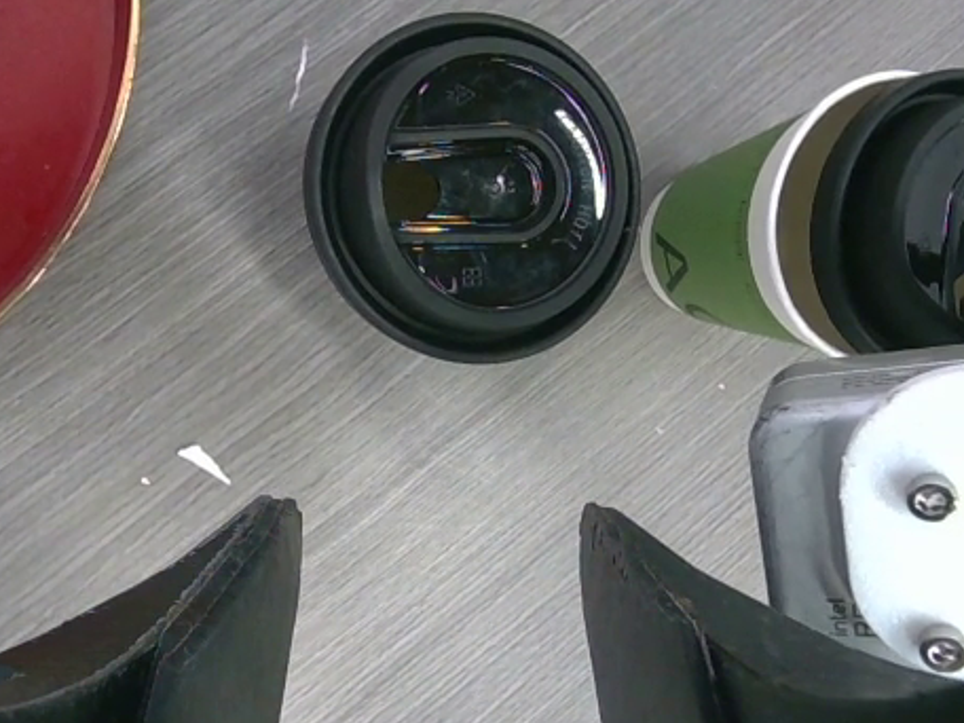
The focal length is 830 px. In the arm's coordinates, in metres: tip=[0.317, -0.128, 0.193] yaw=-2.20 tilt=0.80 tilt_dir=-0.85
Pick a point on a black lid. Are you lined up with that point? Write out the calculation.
Black lid: at (470, 168)
Where the gripper would land, going straight down: (337, 417)
Error right in the picture: about 0.021 m
Error up in the picture: about 0.073 m
Picture right, in the arm's axes = (cos(yaw), sin(yaw)) = (cos(-2.20), sin(-2.20)) = (-0.589, -0.808)
Picture up, in the arm's axes = (-sin(yaw), cos(yaw)) = (0.808, -0.589)
Move = error right * picture right + error up * picture up = 0.021 * (-0.589, -0.808) + 0.073 * (0.808, -0.589) = (0.047, -0.060) m
Goal = tip + move = (0.317, -0.128) + (0.047, -0.060) = (0.364, -0.188) m
Length of the move = sqrt(0.047^2 + (-0.060)^2) = 0.076 m
Lined up (within 0.02 m)? 0.076 >= 0.02, so no
